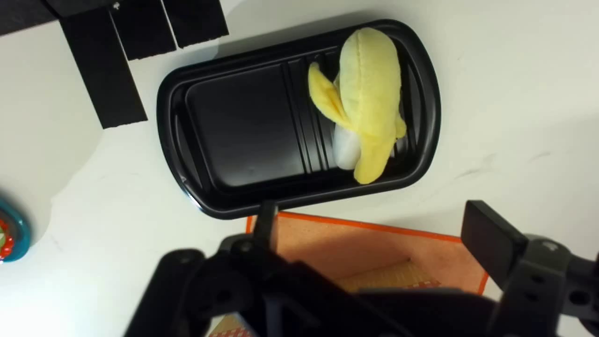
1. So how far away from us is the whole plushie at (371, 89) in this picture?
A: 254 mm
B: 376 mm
A
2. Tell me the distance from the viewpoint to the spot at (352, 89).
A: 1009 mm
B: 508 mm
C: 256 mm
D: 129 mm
C
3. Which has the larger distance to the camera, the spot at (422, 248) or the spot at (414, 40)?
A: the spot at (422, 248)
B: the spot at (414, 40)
A
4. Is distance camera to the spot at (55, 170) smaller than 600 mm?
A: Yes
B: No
A
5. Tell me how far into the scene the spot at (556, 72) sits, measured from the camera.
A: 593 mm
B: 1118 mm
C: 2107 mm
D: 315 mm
D
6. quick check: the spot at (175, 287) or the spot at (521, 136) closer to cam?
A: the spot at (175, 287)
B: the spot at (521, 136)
A
